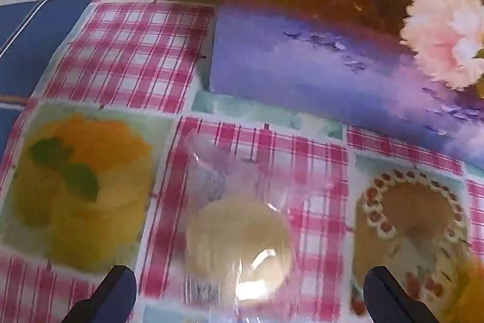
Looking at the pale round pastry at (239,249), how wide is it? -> 5.3 centimeters.
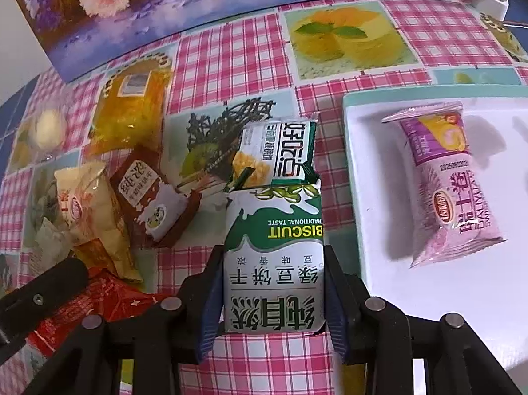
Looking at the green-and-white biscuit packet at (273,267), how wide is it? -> 3.8 centimeters.
